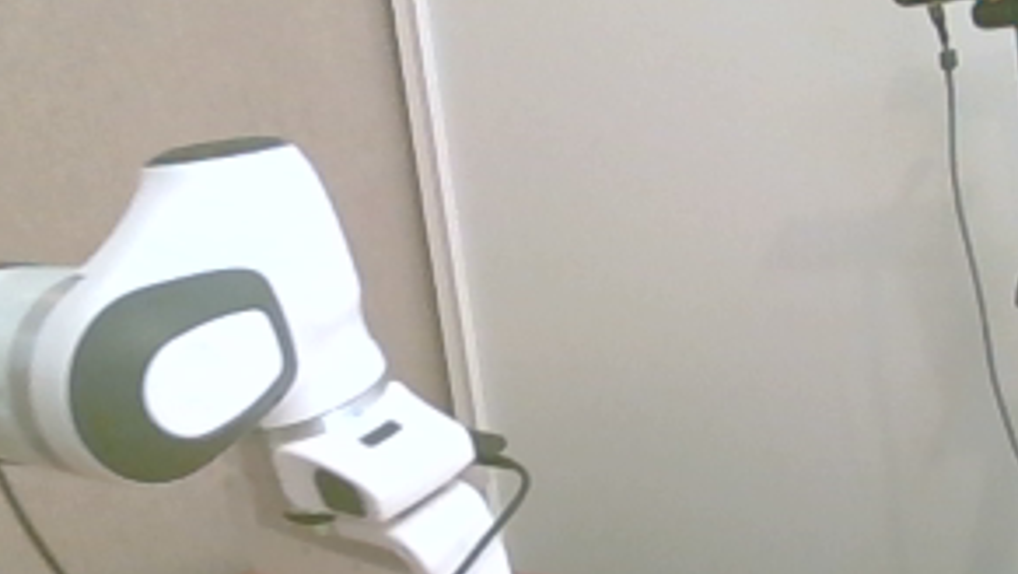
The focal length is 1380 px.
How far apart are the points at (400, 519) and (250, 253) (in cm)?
14.1
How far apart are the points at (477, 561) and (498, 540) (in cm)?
1.6
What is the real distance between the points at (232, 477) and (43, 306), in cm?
19.5
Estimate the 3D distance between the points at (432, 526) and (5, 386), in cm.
20.0
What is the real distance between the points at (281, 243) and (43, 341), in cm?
11.4
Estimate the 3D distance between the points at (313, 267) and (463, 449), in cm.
11.2
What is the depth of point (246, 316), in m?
0.60
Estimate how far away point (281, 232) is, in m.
0.63
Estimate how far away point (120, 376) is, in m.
0.57
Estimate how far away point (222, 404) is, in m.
0.60
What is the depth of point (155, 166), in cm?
63.0
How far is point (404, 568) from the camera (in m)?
0.67
